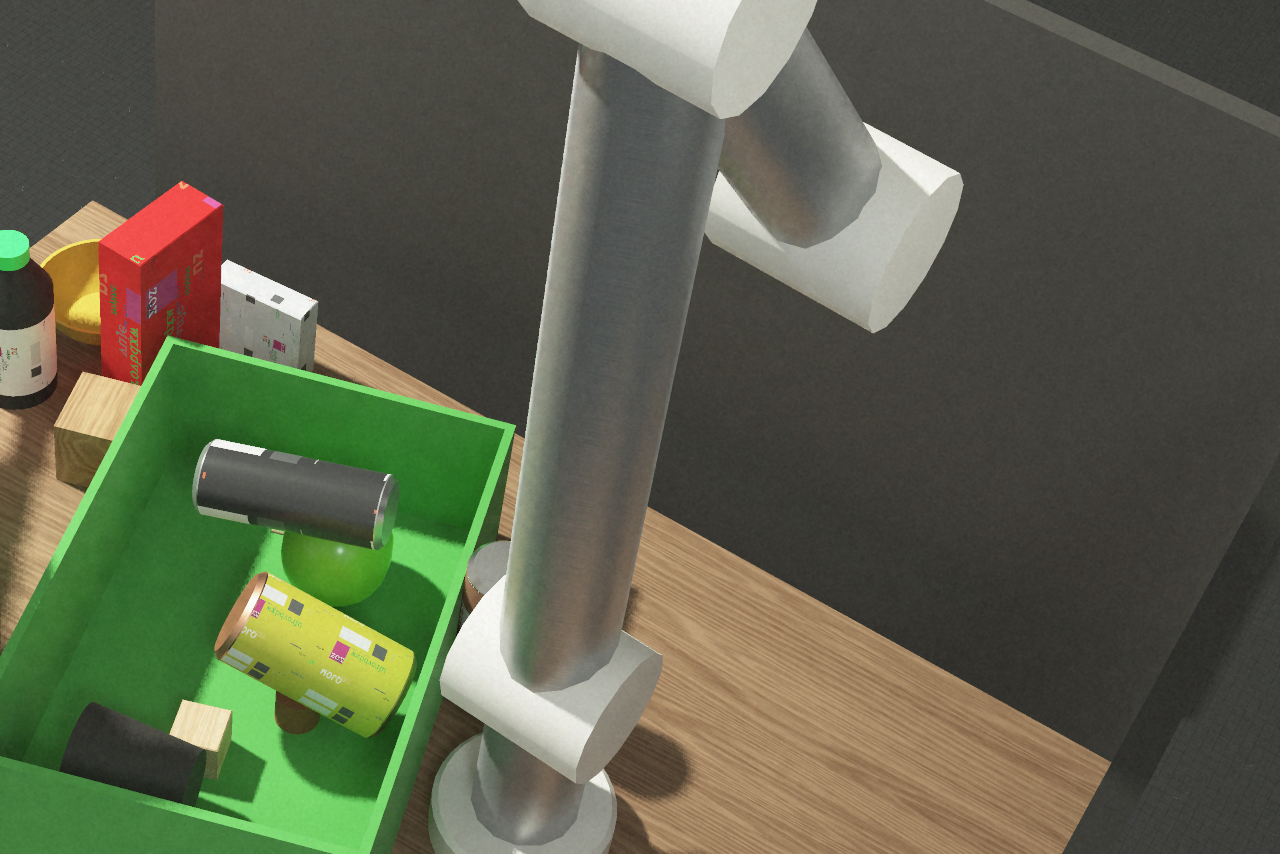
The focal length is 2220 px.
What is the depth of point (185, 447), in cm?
167.4
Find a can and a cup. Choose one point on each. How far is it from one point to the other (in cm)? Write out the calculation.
Can: at (295, 494), depth ≈ 150.6 cm
Cup: at (133, 756), depth ≈ 141.2 cm
Difference across the image ≈ 18.6 cm
Depth difference = 150.6 − 141.2 = 9.4 cm
Distance = √(difference across the image² + depth difference²) = √(18.6² + 9.4²) = 20.8 cm
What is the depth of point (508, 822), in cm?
144.1
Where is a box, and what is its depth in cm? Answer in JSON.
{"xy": [160, 281], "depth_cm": 159.8}
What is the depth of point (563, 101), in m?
1.653
